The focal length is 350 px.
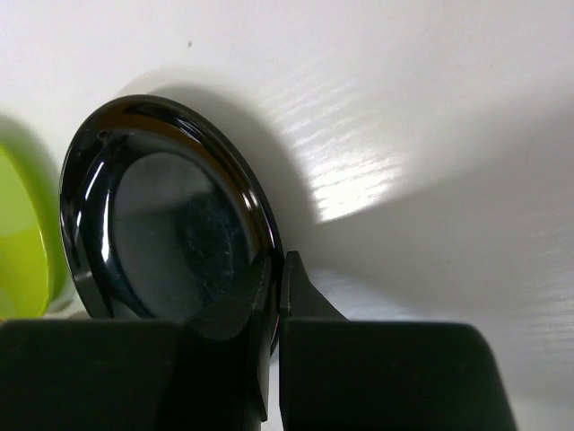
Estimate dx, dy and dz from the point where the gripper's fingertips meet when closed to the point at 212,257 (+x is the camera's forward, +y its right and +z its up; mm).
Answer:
(19, -34, -2)

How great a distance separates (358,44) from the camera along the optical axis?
0.12 m

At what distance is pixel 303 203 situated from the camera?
14.7cm

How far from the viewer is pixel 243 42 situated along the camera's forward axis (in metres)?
0.14

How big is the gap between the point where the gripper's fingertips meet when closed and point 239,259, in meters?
0.02

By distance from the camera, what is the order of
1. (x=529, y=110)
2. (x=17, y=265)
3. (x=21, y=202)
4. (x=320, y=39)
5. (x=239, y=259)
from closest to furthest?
1. (x=529, y=110)
2. (x=320, y=39)
3. (x=239, y=259)
4. (x=21, y=202)
5. (x=17, y=265)

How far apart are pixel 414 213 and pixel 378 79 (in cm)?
4.9

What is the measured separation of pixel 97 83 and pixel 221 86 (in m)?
0.08

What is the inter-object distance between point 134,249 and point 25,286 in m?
0.14

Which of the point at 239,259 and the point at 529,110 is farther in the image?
the point at 239,259

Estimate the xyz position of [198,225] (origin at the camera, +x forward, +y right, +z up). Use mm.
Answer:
(169, -46, -6)

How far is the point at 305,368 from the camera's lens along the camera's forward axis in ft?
0.10

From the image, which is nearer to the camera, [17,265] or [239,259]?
[239,259]

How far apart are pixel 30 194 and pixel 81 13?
0.12 meters

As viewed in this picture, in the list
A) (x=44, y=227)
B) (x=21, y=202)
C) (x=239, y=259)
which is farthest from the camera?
(x=21, y=202)

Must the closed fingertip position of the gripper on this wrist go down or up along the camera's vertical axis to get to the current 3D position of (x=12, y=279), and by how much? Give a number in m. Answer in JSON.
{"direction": "down", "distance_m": 0.034}

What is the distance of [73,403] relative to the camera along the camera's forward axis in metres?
0.03

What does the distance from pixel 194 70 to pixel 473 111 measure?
11.6 centimetres

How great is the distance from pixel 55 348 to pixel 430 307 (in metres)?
0.13

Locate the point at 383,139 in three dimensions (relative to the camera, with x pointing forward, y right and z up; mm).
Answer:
(126, 32, 26)

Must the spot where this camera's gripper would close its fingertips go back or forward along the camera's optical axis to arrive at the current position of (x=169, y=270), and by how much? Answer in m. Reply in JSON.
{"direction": "forward", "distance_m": 0.037}

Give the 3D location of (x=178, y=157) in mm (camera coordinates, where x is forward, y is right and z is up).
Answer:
(164, -54, 26)

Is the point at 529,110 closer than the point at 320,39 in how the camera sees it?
Yes

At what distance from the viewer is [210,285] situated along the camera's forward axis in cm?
17.3

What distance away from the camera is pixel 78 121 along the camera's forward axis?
201mm

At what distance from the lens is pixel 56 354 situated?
0.103ft

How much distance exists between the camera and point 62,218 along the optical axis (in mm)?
201
